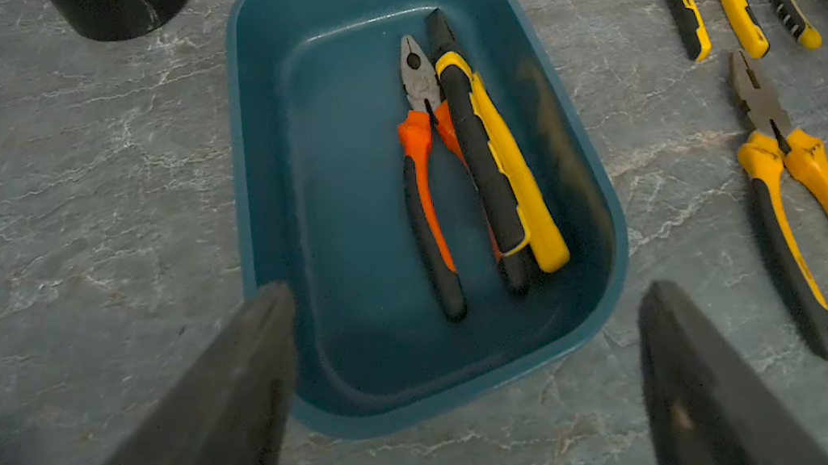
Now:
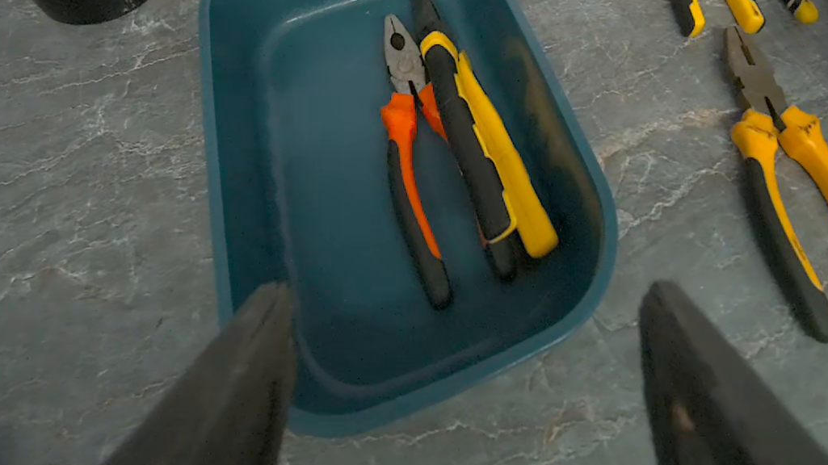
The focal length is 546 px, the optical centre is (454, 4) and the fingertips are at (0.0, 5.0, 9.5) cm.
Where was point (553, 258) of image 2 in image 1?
[565, 273]
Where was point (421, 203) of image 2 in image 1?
[436, 218]
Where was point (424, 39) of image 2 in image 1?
[439, 59]
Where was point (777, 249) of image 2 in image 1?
[783, 269]
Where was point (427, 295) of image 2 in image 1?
[442, 307]
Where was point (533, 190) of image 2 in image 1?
[545, 206]
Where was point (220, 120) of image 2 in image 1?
[246, 135]
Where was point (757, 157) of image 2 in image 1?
[763, 178]
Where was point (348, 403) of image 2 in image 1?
[364, 411]
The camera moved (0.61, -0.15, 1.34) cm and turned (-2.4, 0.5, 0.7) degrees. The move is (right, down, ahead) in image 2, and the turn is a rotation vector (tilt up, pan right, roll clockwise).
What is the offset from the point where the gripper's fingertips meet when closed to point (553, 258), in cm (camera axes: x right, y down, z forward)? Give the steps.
Match in image 1: (565, 273)
Lens distortion: small
With the camera's turn undone = (565, 273) rotated by (2.4, -0.5, -0.7) degrees = (561, 243)
Disparity in y = 243 - 258 = -15 px
Pixels from centre = 243 - 4 = 239 px
Depth = (focal length * move down - pixels from centre * move ahead) / disparity = (546 * (-0.15) - 239 * 1.34) / (-15) = (-81.9 - 320.26) / (-15) = -402.16 / (-15) = 26.8 cm
Right of the camera: about 4.9 cm
Down from the camera: about 11.7 cm
Offset = (right, down, depth) - fingertips = (4.9, 11.7, 26.8) - (0.0, 5.0, 9.5) = (4.9, 6.7, 17.3) cm
Between the fingers? no
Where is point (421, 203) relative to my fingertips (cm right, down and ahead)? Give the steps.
Match in image 1: (436, 218)
Lens distortion: small
With the camera's turn undone = (436, 218) rotated by (2.4, -0.5, -0.7) degrees = (434, 192)
Disparity in x = 434 - 421 = 13 px
Pixels from centre = 434 - 454 = -20 px
Depth = (focal length * move right - pixels from centre * move ahead) / disparity = (546 * 0.61 - (-20) * 1.34) / 13 = (333.06 - (-26.8)) / 13 = 359.86 / 13 = 27.7 cm
Right of the camera: about -1.7 cm
Down from the camera: about 9.5 cm
Offset = (right, down, depth) - fingertips = (-1.7, 9.5, 27.7) - (0.0, 5.0, 9.5) = (-1.7, 4.5, 18.2) cm
Between the fingers? no
